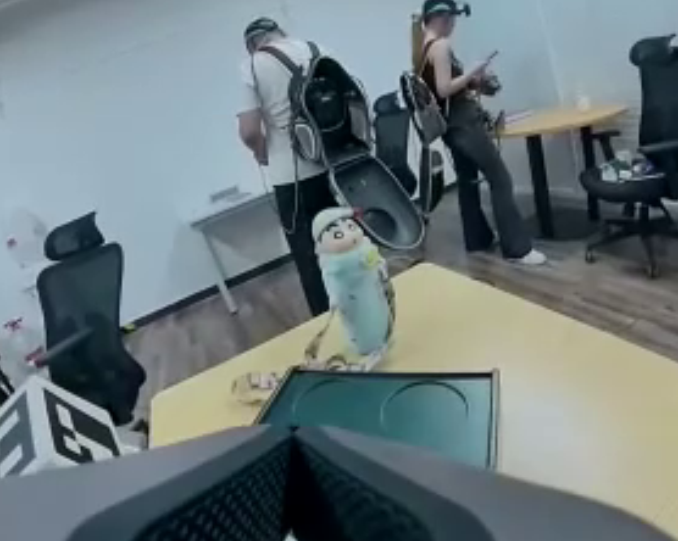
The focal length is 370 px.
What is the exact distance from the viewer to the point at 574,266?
1.803 meters

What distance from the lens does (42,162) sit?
80.80 inches

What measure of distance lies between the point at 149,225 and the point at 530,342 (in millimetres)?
2650

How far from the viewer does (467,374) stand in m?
0.353

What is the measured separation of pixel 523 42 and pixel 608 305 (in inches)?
76.55

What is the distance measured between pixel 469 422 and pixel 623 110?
2156mm

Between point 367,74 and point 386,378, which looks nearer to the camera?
point 386,378

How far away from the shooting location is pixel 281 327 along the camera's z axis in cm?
215.2

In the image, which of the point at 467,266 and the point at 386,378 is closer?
the point at 386,378

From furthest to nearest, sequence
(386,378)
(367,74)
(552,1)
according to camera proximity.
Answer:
(367,74), (552,1), (386,378)

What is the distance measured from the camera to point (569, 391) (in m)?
0.373

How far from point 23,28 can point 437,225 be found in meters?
3.489

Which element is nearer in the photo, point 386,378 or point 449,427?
point 449,427

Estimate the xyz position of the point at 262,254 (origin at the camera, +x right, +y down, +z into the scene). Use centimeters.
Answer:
(-62.1, -12.6, 292.9)

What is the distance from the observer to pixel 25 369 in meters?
2.120

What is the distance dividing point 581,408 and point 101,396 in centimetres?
130.2

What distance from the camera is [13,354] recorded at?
6.836ft

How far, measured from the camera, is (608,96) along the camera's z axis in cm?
193.9

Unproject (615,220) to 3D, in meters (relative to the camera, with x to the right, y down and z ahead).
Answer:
(1.587, -0.261, 1.865)

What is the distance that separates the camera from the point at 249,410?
492 millimetres

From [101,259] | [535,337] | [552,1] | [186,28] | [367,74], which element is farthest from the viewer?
[367,74]

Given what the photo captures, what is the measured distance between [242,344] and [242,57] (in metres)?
2.114

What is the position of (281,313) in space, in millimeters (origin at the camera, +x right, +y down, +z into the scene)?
(-362, 275, 2316)
